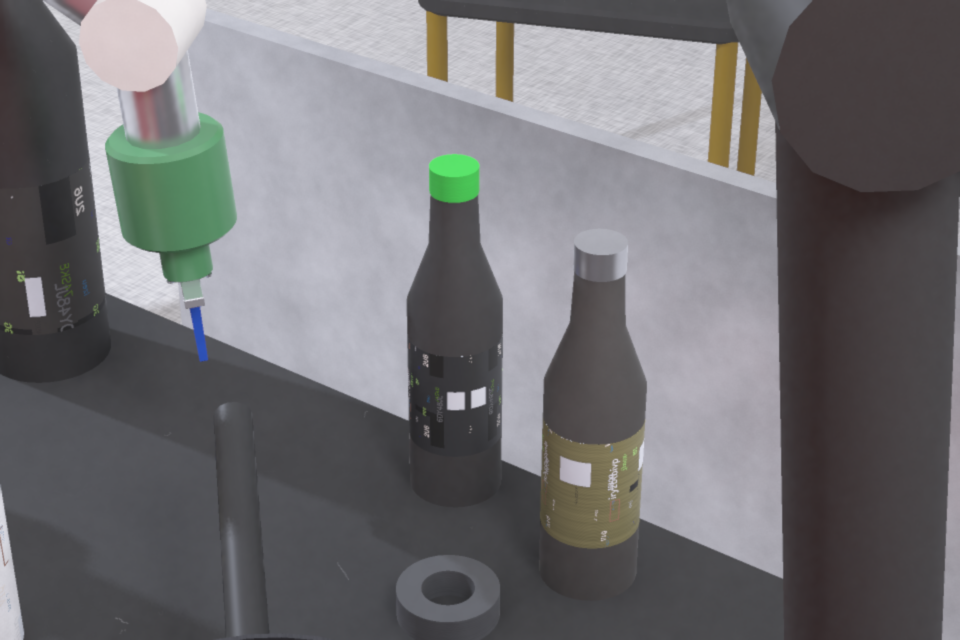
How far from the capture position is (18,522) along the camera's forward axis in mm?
1213

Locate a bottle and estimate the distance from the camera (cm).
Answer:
(593, 433), 108.5 cm

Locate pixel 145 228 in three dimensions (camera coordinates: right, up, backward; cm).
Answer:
(-20.0, 5.5, -114.0)

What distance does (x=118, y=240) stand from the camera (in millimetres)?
2838

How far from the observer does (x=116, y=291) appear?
2712 mm

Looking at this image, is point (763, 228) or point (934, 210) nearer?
point (934, 210)

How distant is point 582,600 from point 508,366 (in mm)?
391

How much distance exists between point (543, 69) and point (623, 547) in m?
2.308

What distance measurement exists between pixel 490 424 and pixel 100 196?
186.8 centimetres

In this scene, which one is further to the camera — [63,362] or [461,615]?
[63,362]

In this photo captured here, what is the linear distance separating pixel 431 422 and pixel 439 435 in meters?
0.010

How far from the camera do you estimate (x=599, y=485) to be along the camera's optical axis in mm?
1104

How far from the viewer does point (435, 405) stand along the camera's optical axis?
1.190 m

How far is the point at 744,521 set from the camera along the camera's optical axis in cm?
143.6

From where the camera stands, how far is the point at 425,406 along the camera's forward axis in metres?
1.194

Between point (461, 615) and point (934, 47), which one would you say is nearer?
point (934, 47)

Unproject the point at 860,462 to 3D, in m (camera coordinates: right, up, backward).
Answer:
(0.112, -0.042, -0.559)

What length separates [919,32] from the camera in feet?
1.559
